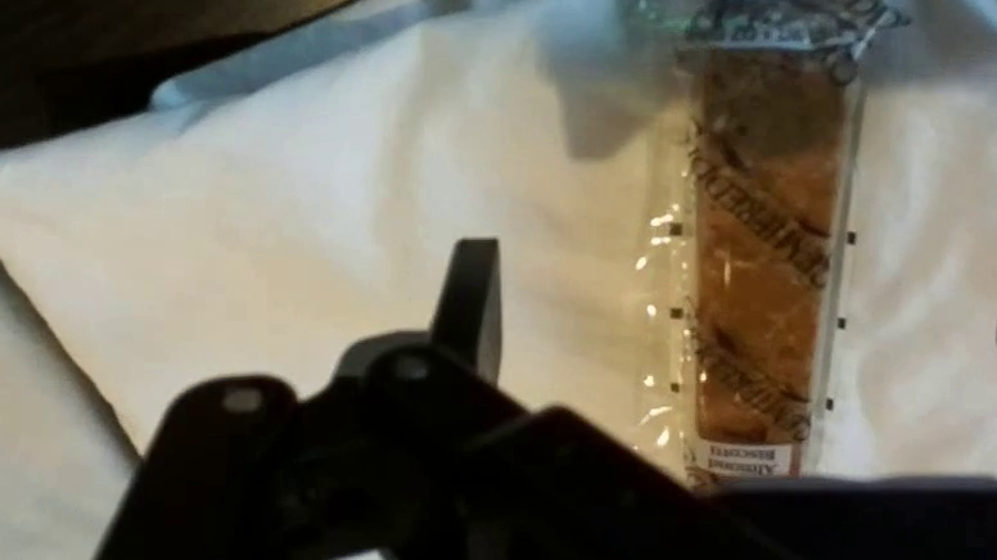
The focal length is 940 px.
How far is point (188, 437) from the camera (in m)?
0.100
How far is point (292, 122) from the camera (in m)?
0.190
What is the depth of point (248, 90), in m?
0.206
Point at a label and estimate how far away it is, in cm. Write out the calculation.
Pixel: (726, 459)
Opposite edges: (691, 456), (796, 463)
Span in pixels = sqrt((796 - 691)**2 + (463 - 456)**2) = 105 px
Real span ~ 2.2 cm
Depth = focal length * real span / span in pixels = 940 * 2.2 / 105 = 19.7 cm
